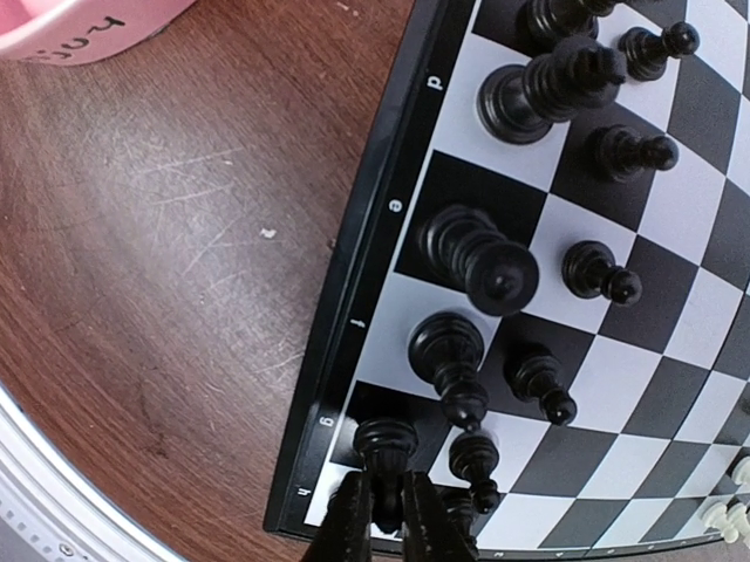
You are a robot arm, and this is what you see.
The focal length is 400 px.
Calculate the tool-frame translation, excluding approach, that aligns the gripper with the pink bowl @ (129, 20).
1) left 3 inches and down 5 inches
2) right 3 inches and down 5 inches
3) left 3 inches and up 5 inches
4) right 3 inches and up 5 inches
3) left 3 inches and up 5 inches
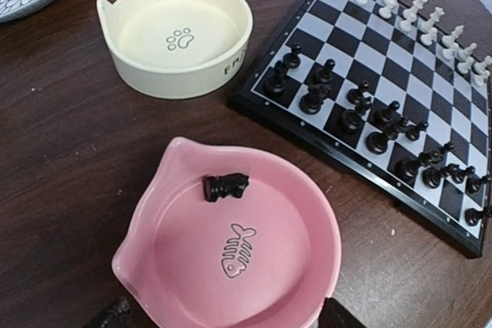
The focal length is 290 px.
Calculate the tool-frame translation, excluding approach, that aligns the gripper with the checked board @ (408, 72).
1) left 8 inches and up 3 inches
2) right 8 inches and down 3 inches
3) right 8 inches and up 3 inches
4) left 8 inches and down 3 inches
3) right 8 inches and up 3 inches
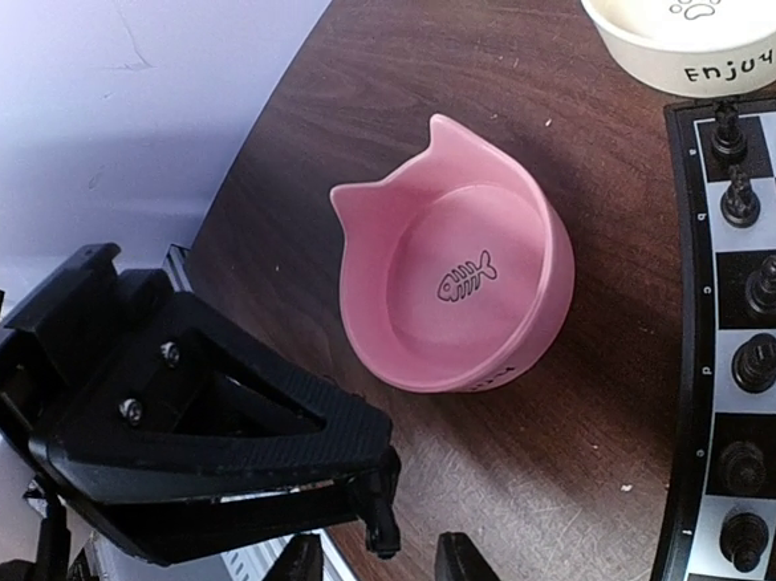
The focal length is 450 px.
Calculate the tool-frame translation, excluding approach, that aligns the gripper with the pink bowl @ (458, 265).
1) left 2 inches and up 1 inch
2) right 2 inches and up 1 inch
2) right 2 inches and up 1 inch
